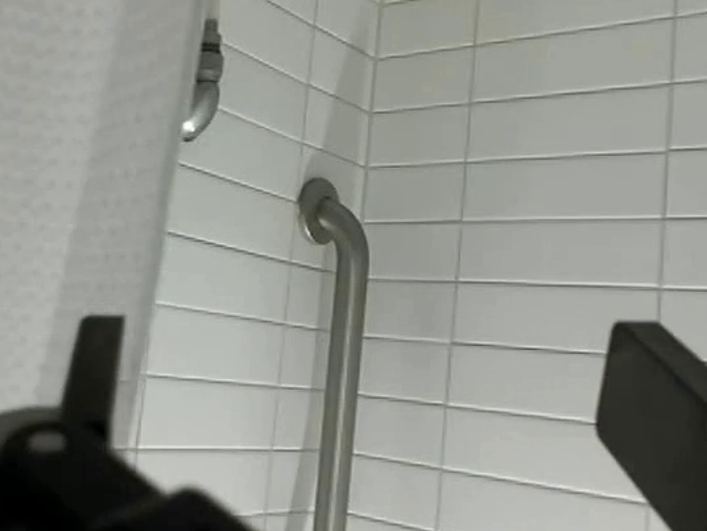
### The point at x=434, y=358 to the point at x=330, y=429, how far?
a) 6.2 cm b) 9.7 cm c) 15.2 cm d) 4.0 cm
c

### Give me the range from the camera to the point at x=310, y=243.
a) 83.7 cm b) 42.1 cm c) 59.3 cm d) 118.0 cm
d

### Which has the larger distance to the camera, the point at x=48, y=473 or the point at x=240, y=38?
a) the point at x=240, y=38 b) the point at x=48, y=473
a

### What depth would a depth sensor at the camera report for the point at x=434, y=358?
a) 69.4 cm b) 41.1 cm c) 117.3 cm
c

